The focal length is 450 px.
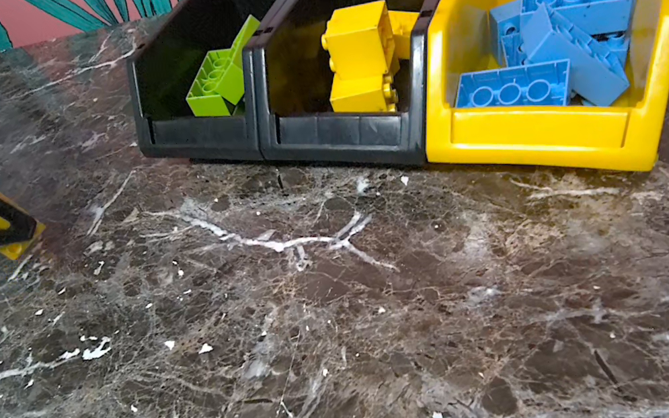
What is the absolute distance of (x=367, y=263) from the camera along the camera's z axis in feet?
0.90

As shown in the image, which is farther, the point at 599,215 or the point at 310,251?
the point at 310,251

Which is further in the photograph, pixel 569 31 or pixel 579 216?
pixel 569 31

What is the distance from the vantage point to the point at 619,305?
0.20 m

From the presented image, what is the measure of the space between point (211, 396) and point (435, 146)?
0.610 feet

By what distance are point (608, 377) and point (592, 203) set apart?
0.10 meters

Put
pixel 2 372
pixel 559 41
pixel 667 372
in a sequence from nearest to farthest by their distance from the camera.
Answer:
pixel 667 372 → pixel 559 41 → pixel 2 372

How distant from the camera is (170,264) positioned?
33.6 cm

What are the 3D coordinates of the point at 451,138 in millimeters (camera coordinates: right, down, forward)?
(69, -36, 264)

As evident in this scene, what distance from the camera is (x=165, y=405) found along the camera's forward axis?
10.16 inches

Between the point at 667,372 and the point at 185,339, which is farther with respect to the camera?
the point at 185,339

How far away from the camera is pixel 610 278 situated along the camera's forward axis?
0.21 metres

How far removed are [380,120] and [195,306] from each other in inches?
6.39

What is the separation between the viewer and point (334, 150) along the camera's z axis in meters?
0.31

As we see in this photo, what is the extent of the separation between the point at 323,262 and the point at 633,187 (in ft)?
0.61

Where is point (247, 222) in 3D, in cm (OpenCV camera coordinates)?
(-6.1, 1.2, 33.6)

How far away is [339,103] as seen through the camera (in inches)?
13.25

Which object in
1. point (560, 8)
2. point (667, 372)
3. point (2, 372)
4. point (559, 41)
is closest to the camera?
point (667, 372)

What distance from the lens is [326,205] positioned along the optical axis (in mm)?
319

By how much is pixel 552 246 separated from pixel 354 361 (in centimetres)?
12.3

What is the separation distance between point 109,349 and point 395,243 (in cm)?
19.7

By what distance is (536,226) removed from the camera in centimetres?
24.8

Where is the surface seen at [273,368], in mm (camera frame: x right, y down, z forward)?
(-34, 85, 249)
